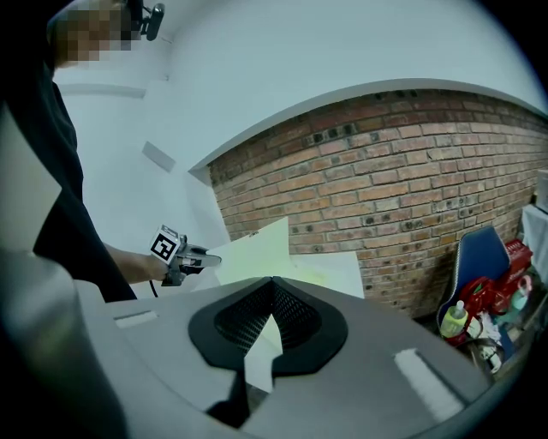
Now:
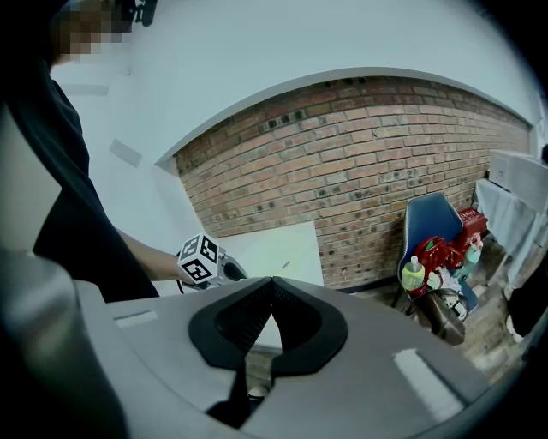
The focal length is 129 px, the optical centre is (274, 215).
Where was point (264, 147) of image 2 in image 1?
[307, 163]
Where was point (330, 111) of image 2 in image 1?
[383, 127]
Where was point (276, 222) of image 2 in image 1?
[311, 248]
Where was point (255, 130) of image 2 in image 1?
[298, 144]
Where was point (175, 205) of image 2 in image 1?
[204, 215]
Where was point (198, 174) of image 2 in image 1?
[231, 186]
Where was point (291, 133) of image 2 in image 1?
[339, 149]
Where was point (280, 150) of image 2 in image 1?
[325, 168]
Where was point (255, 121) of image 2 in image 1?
[298, 134]
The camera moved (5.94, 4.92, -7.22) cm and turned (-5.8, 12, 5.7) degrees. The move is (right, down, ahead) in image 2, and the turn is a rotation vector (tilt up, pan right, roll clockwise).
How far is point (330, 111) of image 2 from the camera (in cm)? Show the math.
Match in image 1: (383, 127)
Lens distortion: too large to triangulate
Estimated depth ≈ 49.0 cm
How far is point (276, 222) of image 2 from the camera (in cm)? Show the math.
Match in image 1: (311, 248)
Lens distortion: small
Corrected for the turn = (311, 248) rotated by (5.8, -12, -5.7) degrees = (285, 231)
Shift in x = 285 − 276 = 9 px, too small to triangulate
Estimated depth ≈ 78.4 cm
